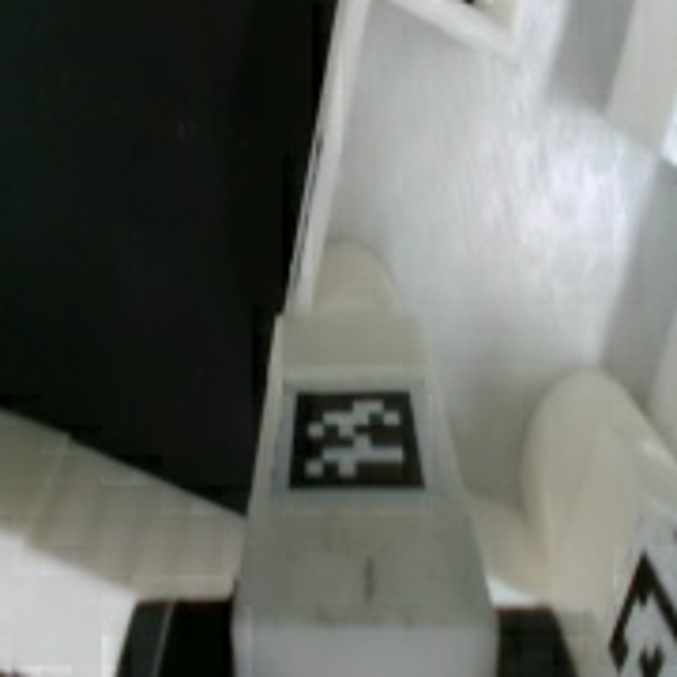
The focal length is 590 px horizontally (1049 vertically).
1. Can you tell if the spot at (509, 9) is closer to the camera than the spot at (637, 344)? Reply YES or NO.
YES
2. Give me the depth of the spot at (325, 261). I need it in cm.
From the viewpoint of this photo, the spot at (325, 261) is 14.5 centimetres away.
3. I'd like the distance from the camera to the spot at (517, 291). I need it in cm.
Measured from the camera, the spot at (517, 291) is 15.7 centimetres away.
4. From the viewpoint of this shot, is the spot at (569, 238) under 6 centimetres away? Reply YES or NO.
NO
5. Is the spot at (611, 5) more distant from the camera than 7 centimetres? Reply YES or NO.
YES
